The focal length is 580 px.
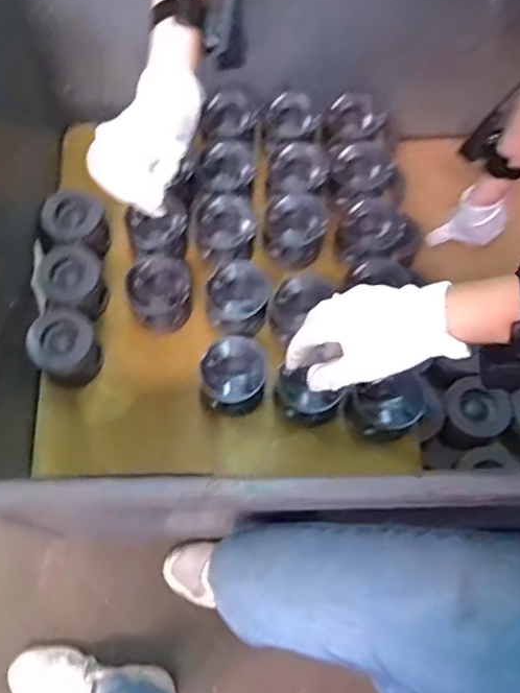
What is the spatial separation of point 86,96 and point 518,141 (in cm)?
64.1

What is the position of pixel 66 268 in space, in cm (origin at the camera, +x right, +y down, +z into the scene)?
(-27.6, -11.0, 80.6)

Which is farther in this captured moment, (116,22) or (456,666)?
(116,22)

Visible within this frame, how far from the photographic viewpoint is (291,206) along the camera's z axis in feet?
2.86

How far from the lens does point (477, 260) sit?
114.5 cm

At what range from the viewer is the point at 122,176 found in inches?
23.56

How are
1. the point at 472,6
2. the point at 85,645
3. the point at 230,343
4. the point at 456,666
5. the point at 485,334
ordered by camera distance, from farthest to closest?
1. the point at 85,645
2. the point at 472,6
3. the point at 230,343
4. the point at 456,666
5. the point at 485,334

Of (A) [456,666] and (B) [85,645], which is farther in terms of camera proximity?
(B) [85,645]

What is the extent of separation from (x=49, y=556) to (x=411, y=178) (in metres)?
0.93

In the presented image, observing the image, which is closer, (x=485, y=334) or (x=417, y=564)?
(x=485, y=334)

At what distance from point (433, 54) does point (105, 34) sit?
0.50 meters

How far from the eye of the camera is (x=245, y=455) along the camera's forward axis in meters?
0.78

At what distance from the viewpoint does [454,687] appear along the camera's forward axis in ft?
1.57

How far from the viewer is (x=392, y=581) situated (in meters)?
0.50

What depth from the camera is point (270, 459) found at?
31.18 inches

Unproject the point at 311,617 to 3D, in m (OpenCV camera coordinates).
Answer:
(0.043, 0.235, 0.504)

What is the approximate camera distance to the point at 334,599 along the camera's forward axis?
19.74 inches

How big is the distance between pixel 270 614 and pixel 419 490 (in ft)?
0.65

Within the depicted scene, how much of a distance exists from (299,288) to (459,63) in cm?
45.7

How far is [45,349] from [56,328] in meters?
0.03

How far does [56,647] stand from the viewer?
0.90 meters

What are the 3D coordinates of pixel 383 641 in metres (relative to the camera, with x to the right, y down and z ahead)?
(0.102, 0.247, 0.492)

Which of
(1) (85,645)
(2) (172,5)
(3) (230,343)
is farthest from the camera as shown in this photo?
(1) (85,645)
